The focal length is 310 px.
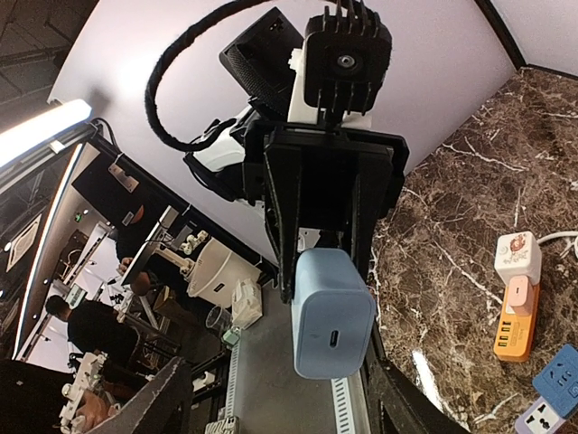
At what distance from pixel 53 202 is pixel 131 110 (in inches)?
163.79

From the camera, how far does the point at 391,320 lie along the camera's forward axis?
0.54 meters

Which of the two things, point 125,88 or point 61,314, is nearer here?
point 125,88

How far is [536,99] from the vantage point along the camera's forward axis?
0.52m

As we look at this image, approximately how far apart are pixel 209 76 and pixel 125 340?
99.99 inches

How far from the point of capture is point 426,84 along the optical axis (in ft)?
2.30

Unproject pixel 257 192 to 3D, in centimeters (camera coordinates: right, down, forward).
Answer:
(-1.5, -1.7, 20.5)

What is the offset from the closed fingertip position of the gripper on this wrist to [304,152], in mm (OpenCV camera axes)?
(13, -88, 75)

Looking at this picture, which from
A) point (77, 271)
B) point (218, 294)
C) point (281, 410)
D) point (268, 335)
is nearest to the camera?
point (281, 410)

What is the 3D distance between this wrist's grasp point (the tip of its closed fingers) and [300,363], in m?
0.02

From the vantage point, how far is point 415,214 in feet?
2.19

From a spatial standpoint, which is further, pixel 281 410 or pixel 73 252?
pixel 73 252

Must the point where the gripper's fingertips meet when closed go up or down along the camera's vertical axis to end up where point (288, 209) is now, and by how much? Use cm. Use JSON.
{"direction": "up", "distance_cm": 5.6}

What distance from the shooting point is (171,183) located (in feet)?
2.80

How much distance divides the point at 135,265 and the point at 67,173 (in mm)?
3589

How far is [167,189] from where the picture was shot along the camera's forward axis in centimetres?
86.8

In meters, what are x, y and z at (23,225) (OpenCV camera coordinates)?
(-3.730, 0.117, 3.415)

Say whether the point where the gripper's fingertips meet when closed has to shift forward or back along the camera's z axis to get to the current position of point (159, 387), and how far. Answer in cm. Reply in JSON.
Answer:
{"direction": "back", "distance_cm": 2.2}

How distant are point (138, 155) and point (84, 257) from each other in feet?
11.60

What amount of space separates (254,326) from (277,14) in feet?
2.83

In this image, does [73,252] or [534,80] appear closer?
[534,80]

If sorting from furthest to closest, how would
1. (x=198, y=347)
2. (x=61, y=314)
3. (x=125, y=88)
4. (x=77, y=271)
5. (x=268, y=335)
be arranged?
(x=77, y=271), (x=198, y=347), (x=61, y=314), (x=268, y=335), (x=125, y=88)

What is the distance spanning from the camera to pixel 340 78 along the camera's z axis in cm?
12.7

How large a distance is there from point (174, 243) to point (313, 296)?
1.04 m

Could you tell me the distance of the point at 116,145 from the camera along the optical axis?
2.596ft

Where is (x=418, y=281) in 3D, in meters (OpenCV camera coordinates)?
(0.267, 0.124, 0.551)

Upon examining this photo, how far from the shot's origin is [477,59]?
652 millimetres
